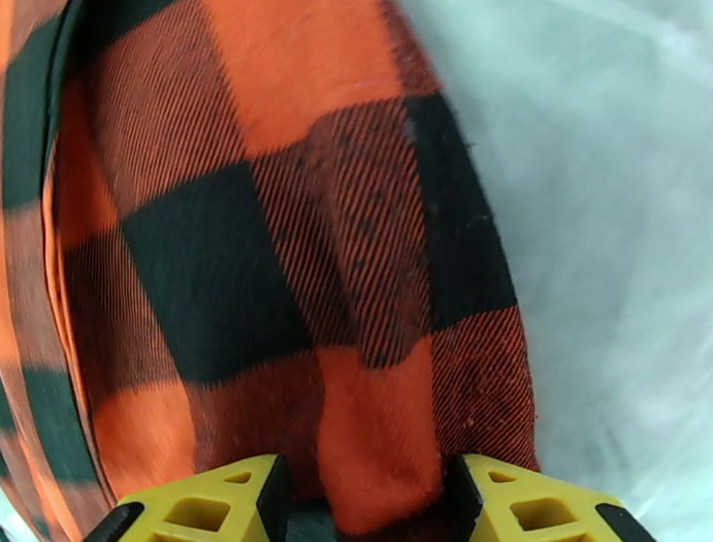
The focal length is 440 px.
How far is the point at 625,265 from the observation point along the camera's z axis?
0.239 feet

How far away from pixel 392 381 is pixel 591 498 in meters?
0.04

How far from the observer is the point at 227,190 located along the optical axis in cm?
8.1

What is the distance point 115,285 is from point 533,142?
3.89 inches

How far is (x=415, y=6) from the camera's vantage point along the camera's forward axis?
6.8 cm

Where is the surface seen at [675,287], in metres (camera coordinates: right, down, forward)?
(0.066, 0.004, 0.072)

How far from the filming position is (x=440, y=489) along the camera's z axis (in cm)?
8.2

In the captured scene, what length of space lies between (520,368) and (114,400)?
0.349ft

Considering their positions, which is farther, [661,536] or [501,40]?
[661,536]

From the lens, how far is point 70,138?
8.9 cm

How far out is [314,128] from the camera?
0.240 feet

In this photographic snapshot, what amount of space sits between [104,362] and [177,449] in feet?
0.10

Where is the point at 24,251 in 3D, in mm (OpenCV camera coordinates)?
(-98, -5, 98)

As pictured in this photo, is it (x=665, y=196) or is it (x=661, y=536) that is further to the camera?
(x=661, y=536)

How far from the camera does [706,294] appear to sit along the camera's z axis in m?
0.07

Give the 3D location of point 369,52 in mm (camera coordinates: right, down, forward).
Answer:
(2, -37, 67)

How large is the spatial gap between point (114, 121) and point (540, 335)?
0.10 m

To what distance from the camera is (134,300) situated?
9.5 centimetres

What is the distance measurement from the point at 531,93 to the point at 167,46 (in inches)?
2.93

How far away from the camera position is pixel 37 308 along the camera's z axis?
0.333ft
